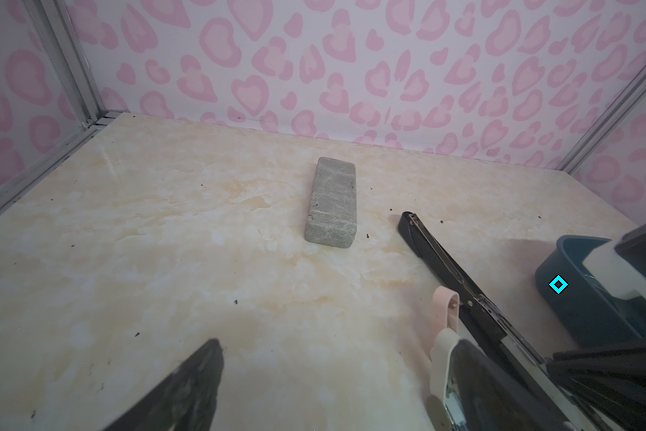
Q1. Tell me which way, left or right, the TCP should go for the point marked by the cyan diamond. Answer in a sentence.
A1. With the gripper as reference, the point marked by the cyan diamond sits to the right.

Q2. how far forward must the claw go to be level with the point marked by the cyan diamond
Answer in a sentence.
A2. The remaining forward travel before the fingers are even with the point marked by the cyan diamond is 176 millimeters.

